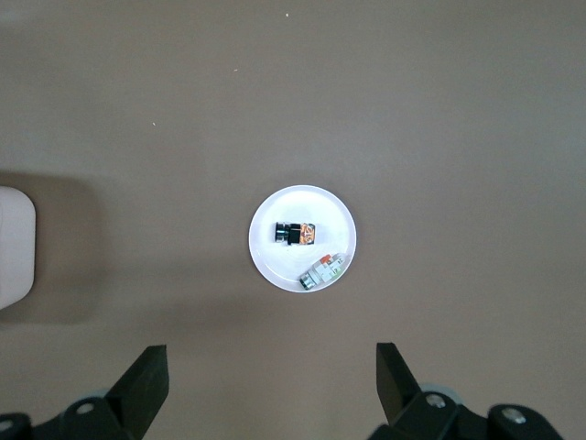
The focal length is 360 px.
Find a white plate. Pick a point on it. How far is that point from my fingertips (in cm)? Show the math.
Where the fingertips would meet: pixel (271, 350), depth ≈ 16.4 cm
White plate: pixel (302, 203), depth ≈ 61.6 cm
Ahead = object depth − fingertip depth = 61.6 − 16.4 = 45.2 cm
Right of the fingertips ≈ 2.4 cm
Down from the fingertips ≈ -9.0 cm
Straight-line distance = √(ahead² + right² + down²) = √(45.2² + 2.4² + (-9.0)²) = 46.1 cm
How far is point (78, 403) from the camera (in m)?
0.104
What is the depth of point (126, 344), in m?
0.624
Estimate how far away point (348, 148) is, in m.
0.619
